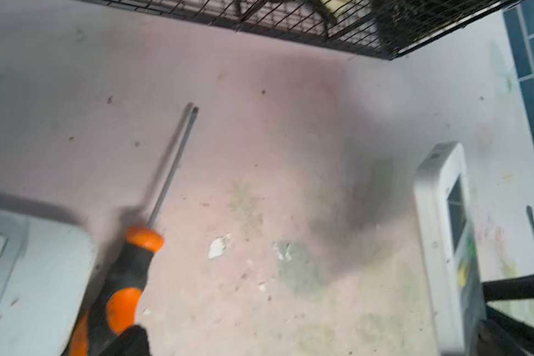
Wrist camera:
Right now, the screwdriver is 117 mm from the gripper tips.
